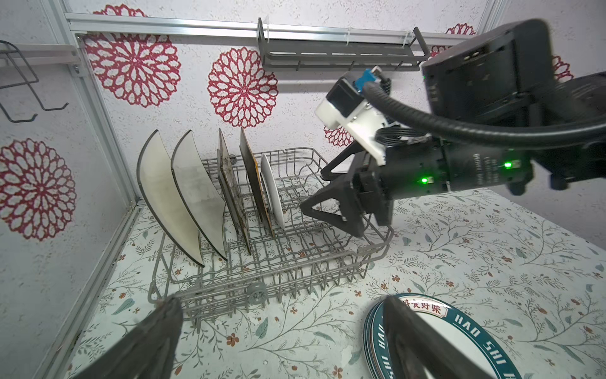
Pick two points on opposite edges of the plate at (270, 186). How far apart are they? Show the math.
True span ≈ 16.4 cm
Opposite edges: (262, 155), (281, 228)
Span in pixels = √((281 - 262)² + (228 - 155)²) = 75 px
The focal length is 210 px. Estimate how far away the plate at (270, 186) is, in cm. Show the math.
Distance = focal length × true span / span in pixels = 210 × 16.4 / 75 = 45.9 cm
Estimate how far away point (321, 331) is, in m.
0.352
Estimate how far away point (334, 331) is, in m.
0.353
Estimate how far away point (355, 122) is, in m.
0.228
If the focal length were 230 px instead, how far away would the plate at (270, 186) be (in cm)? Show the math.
Distance = focal length × true span / span in pixels = 230 × 16.4 / 75 = 50.3 cm
